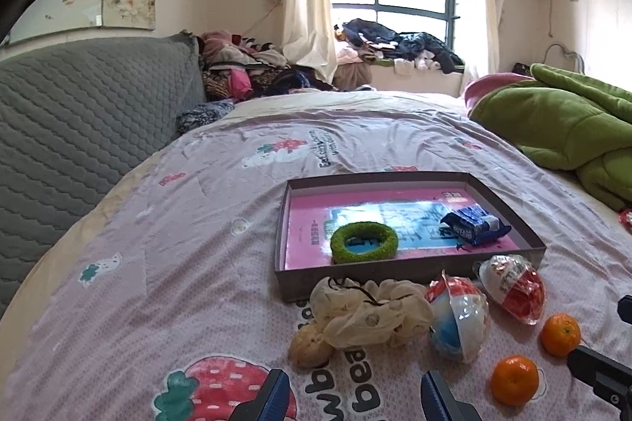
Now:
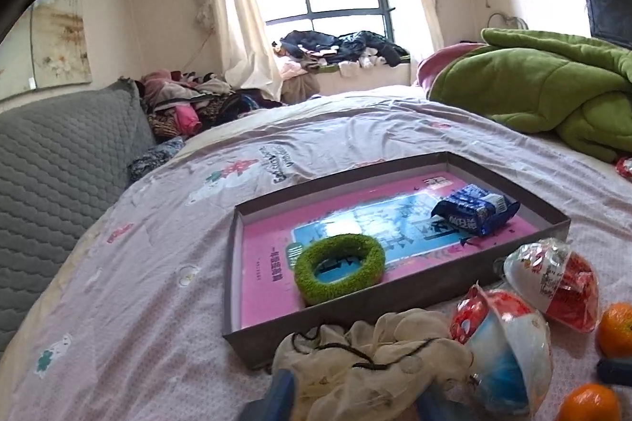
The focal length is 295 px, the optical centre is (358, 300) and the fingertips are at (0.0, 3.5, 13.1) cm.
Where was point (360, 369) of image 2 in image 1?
[367, 303]
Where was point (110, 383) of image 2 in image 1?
[162, 296]
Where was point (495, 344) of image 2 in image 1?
[444, 308]
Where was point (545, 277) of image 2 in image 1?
[504, 279]
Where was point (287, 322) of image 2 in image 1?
[320, 272]
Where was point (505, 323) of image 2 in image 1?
[453, 296]
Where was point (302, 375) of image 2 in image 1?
[330, 303]
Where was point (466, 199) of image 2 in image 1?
[469, 215]
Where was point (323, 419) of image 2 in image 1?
[336, 328]
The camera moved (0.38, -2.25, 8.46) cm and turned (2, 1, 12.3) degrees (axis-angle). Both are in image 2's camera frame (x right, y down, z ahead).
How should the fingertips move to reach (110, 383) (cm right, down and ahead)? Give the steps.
Same point in image 1: (162, 296)
Lens distortion: too large to triangulate
Estimated depth ~ 18.6 cm
Right of the camera ~ -22.0 cm
Down from the camera ~ 7.4 cm
Offset = (right, down, depth) - fingertips = (-22.0, 7.4, 18.6) - (0.0, 3.5, 13.1) = (-22.0, 3.9, 5.5) cm
Is that point where the fingertips would close? no
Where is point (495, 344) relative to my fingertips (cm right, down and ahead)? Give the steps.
Same point in image 1: (444, 308)
Lens distortion: too large to triangulate
Estimated depth ~ 11.4 cm
Right of the camera ~ 5.8 cm
Down from the camera ~ 1.9 cm
Offset = (right, down, depth) - fingertips = (5.8, 1.9, 11.4) - (0.0, 3.5, 13.1) = (5.8, -1.6, -1.7) cm
Is that point where the fingertips would close? no
